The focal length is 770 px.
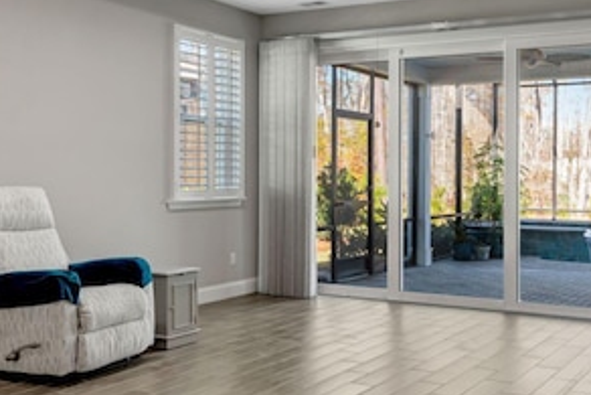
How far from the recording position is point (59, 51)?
18.6 feet

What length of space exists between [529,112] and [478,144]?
56 centimetres

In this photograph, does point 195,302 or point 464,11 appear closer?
point 195,302

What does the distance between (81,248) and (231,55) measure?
7.83 feet

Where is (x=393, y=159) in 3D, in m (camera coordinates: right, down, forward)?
(0.90, -0.35, 6.98)

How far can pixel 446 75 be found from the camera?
6.80 m

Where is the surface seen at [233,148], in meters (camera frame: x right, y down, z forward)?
(-0.56, -0.46, 7.29)

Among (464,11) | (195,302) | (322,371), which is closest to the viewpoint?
(322,371)

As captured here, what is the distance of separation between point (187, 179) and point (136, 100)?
2.83ft

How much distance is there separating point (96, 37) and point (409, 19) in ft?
8.81

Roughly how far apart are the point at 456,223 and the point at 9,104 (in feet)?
12.4

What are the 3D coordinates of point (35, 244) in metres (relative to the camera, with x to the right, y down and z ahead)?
(-1.58, 0.27, 4.98)

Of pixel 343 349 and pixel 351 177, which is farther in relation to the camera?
pixel 351 177

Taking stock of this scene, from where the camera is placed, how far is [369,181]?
7256 millimetres

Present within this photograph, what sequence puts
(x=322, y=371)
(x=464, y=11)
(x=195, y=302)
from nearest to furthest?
(x=322, y=371) < (x=195, y=302) < (x=464, y=11)

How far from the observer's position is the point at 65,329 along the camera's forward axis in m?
4.39

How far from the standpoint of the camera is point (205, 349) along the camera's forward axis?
5.21m

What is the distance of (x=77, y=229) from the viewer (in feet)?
19.2

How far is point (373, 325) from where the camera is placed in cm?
593

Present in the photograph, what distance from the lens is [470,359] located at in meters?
4.78

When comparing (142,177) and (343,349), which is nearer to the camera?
(343,349)

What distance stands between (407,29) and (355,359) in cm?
315

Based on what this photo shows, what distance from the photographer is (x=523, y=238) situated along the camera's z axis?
20.8 ft
